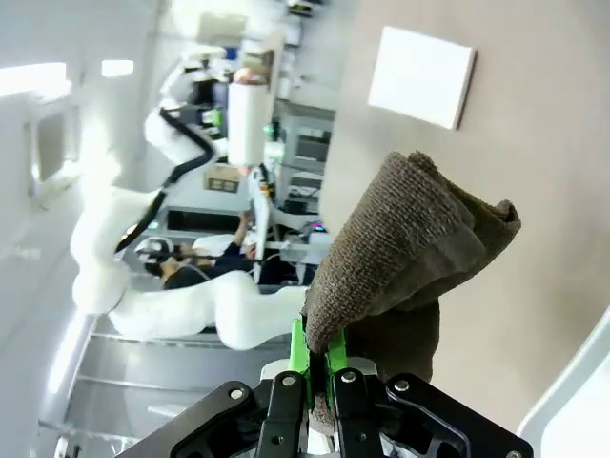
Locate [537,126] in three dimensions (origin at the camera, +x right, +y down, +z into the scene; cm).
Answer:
(21.8, -10.4, 26.6)

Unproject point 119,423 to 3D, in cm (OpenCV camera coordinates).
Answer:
(-159.8, 160.0, 241.0)

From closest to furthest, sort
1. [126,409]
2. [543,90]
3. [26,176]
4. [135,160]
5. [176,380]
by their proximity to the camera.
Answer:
1. [543,90]
2. [26,176]
3. [126,409]
4. [176,380]
5. [135,160]

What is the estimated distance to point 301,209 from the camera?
2.312m

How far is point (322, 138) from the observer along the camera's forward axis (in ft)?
7.933

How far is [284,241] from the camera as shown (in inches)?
93.71

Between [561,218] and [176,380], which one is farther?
[176,380]

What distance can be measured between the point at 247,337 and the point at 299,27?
18.159 feet

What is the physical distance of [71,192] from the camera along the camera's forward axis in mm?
2795

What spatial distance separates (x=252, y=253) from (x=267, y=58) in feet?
4.561

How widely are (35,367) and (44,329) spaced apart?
1.163 ft

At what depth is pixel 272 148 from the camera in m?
2.084

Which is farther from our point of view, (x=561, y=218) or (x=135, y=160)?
(x=135, y=160)

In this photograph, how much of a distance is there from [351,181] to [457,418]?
655 millimetres

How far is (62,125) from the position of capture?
2428 mm

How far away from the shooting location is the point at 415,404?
8.6cm

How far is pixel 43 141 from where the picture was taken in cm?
214.7
